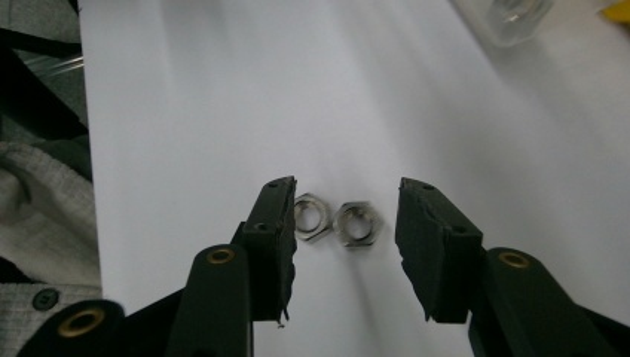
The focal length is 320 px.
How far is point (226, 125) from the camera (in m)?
0.185
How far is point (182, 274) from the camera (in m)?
0.161
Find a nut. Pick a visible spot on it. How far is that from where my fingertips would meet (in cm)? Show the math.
Where the fingertips would meet: at (339, 203), depth ~ 11.2 cm
Nut: at (357, 211), depth ~ 15.5 cm
Ahead = object depth - fingertip depth = 15.5 - 11.2 = 4.3 cm
Right of the fingertips ~ 1.2 cm
Down from the fingertips ~ 0.7 cm
Total distance = sqrt(ahead**2 + right**2 + down**2) = sqrt(4.3**2 + 1.2**2 + 0.7**2) = 4.5 cm
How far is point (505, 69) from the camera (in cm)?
17.4
